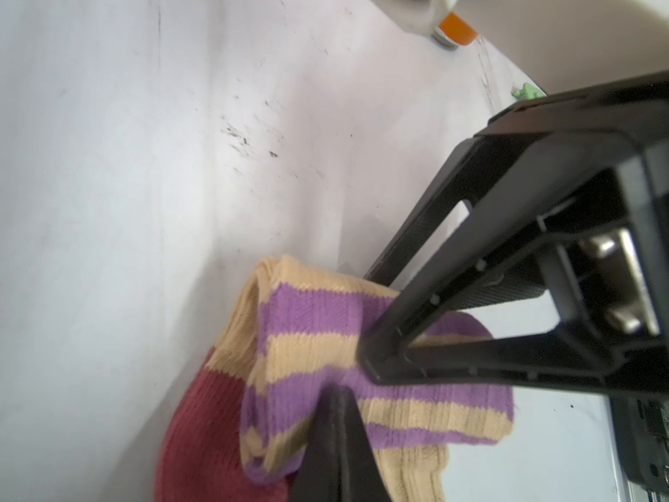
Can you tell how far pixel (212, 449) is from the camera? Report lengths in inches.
3.4 in
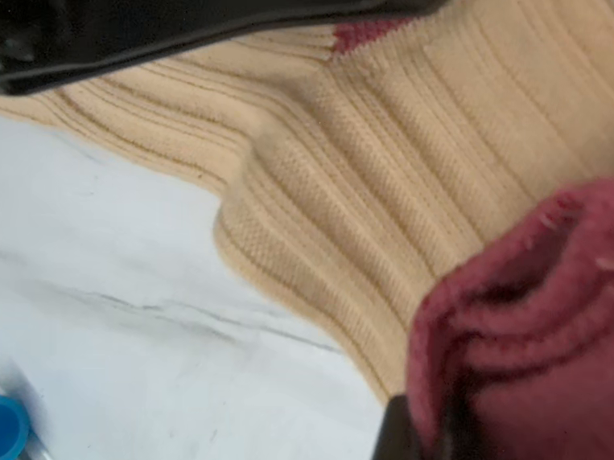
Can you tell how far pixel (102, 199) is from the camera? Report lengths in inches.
6.8 in
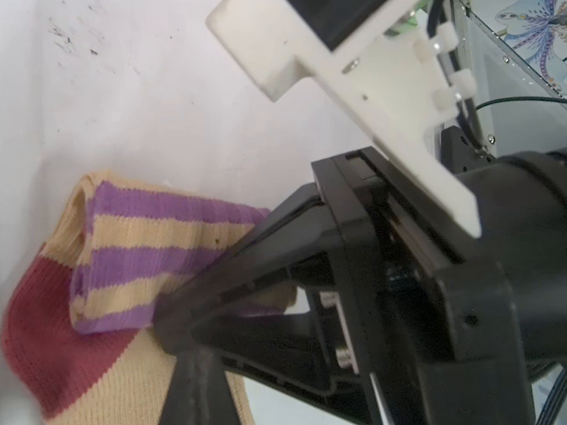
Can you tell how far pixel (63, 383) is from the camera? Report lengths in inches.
5.0 in
